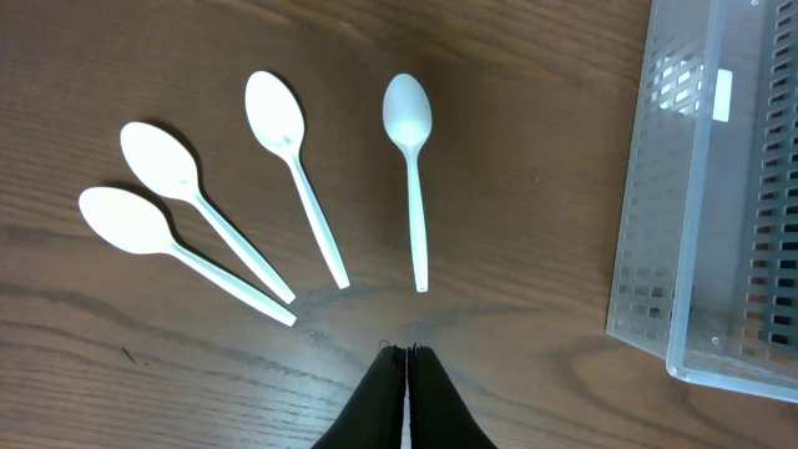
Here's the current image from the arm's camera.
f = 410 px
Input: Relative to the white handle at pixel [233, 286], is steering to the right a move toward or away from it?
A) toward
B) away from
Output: B
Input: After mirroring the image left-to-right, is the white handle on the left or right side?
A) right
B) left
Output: A
